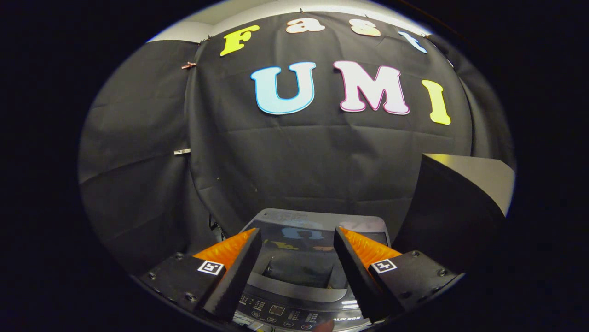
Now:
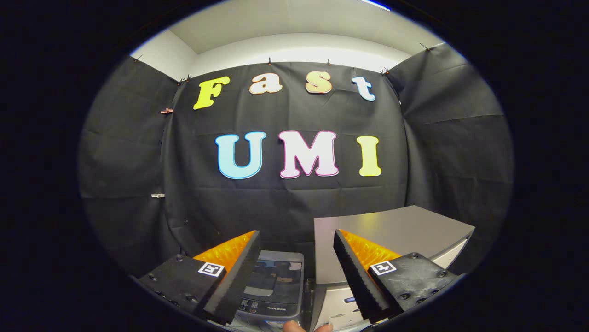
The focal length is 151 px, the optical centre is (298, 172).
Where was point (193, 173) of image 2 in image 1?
[225, 117]
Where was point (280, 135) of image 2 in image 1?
[336, 64]
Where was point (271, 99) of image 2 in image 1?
[315, 36]
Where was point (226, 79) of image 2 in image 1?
[255, 27]
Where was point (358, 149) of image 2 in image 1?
[425, 92]
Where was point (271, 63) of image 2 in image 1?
[304, 12]
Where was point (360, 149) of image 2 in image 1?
[428, 92]
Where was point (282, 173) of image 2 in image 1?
[343, 105]
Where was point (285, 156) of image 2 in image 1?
[345, 85]
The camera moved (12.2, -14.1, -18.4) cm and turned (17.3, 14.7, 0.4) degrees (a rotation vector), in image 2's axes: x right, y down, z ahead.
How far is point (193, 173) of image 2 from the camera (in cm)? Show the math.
Same point in image 1: (225, 117)
Lens distortion: too large to triangulate
Depth ≈ 82.1 cm
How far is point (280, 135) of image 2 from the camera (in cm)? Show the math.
Same point in image 1: (336, 64)
Lens distortion: too large to triangulate
Depth ≈ 88.4 cm
